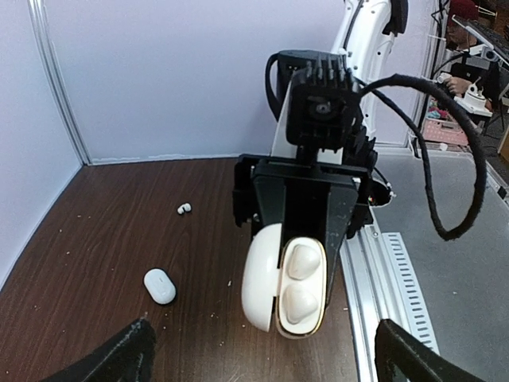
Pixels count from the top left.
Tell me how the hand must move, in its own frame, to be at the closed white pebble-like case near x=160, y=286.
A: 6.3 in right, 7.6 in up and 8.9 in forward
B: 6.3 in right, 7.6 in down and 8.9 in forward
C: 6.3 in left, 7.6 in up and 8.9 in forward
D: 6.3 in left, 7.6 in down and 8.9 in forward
D: 6.3 in left, 7.6 in down and 8.9 in forward
